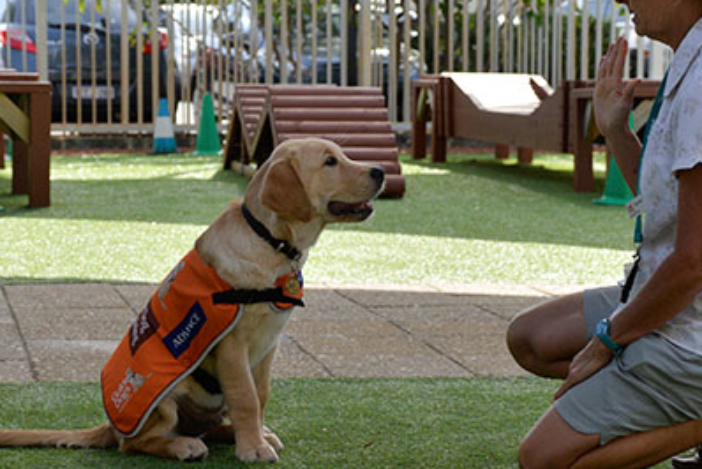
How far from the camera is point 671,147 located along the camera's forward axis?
11.6 feet

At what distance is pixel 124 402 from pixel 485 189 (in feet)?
28.2

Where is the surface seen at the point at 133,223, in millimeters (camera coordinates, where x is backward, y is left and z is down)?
(-9754, 1450, -77)

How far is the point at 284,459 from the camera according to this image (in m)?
4.04

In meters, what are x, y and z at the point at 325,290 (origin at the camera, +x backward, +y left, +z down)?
(-7.06, 0.12, 0.27)

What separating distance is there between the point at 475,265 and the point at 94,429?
419cm

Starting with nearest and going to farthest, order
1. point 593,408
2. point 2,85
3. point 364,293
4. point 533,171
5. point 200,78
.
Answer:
point 593,408 → point 364,293 → point 2,85 → point 533,171 → point 200,78

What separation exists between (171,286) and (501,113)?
31.0 ft

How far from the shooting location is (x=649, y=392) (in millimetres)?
3592

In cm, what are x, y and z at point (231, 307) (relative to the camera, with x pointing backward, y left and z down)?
(-392, 32, 20)

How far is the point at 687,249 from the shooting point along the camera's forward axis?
3388 mm

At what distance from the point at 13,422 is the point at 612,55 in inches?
82.5

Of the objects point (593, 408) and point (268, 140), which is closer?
point (593, 408)

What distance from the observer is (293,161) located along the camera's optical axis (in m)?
4.16

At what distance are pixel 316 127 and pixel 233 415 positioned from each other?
750 cm

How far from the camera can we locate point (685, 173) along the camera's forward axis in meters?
3.40

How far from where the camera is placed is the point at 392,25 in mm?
17140

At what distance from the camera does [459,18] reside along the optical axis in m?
18.2

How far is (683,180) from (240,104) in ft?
32.9

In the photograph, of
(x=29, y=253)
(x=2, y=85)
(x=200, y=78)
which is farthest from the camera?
(x=200, y=78)

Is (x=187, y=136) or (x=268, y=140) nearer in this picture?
(x=268, y=140)

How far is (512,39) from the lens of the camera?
1794cm

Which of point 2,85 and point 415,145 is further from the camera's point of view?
point 415,145
